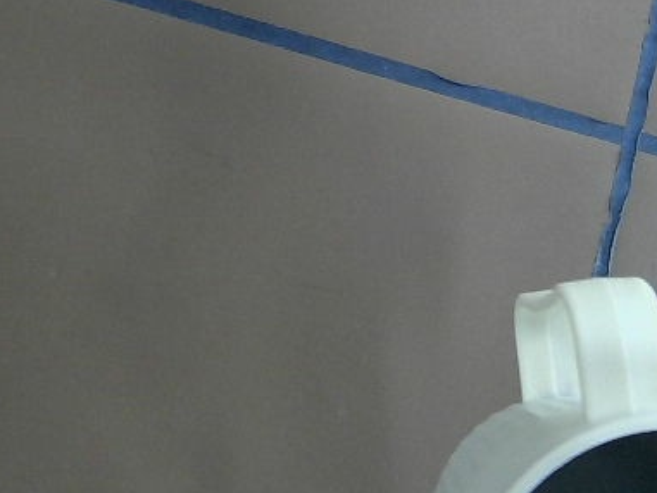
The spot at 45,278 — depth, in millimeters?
384 mm.

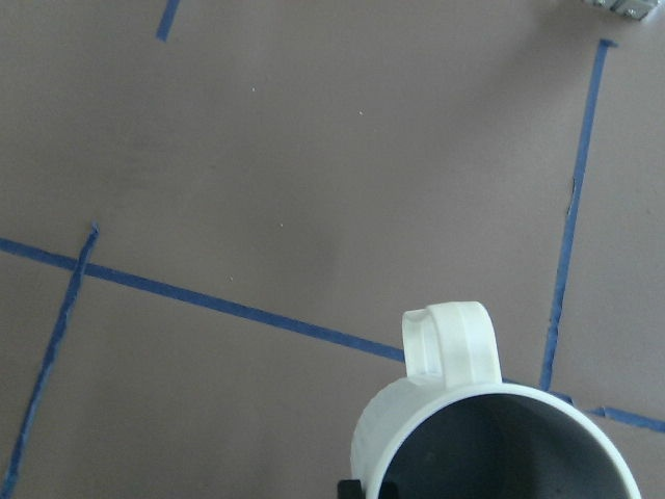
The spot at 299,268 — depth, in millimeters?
415 mm.

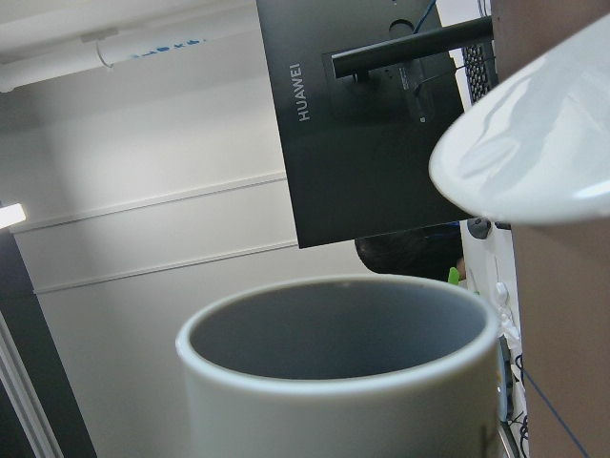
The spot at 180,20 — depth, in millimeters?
2422 mm.

